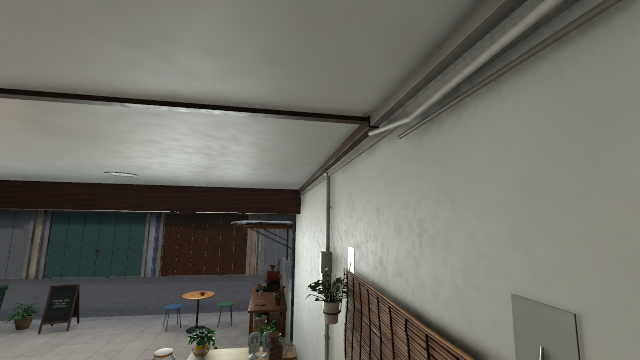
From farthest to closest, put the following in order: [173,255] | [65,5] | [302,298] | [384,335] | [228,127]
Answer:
[173,255], [302,298], [228,127], [384,335], [65,5]

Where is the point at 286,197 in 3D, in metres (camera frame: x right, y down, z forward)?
(-0.382, 0.200, 3.174)

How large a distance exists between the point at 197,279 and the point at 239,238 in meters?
2.157

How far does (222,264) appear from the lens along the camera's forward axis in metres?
11.489

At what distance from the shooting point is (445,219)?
20.61 inches

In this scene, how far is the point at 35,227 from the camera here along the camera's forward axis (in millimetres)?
10573

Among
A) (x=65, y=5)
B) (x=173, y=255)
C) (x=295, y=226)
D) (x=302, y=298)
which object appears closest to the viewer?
(x=65, y=5)

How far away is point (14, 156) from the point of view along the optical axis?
1598 mm

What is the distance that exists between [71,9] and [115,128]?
28.30 inches

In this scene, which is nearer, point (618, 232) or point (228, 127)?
point (618, 232)

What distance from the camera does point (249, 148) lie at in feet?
4.348

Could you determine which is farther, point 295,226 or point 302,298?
point 295,226

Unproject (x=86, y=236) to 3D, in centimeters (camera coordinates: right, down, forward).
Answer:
(-906.4, 219.3, 1079.4)

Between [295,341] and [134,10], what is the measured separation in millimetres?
3492

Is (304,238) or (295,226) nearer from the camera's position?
(304,238)

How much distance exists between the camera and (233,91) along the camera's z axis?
0.725 m

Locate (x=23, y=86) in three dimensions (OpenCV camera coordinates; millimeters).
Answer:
(-763, -241, 716)

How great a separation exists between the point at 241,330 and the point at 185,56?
21.503ft

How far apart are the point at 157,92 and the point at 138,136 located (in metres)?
0.527

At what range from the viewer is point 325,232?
1.680 metres

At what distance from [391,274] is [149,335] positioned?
674.4cm

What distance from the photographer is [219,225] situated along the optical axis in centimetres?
1166.9

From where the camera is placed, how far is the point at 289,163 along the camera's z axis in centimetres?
167.7
